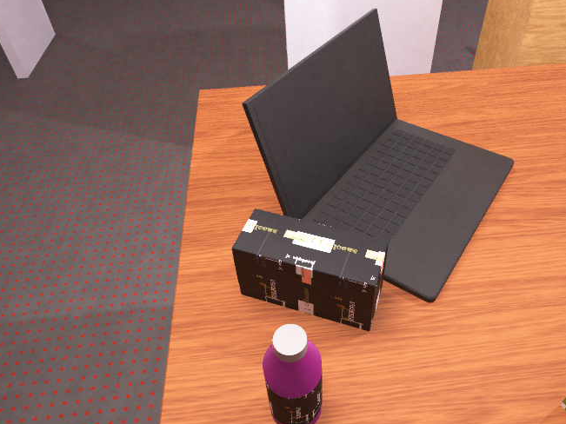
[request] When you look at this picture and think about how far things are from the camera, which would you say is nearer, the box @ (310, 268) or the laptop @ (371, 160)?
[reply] The box.
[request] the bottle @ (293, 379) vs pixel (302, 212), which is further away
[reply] Pixel (302, 212).
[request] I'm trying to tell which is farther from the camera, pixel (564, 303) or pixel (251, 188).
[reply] Pixel (251, 188).
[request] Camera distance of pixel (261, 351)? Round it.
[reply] 22 inches.
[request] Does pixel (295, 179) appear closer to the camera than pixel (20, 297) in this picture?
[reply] Yes.
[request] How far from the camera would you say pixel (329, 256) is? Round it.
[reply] 21 inches.
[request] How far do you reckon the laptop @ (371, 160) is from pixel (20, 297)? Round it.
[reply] 53 inches.
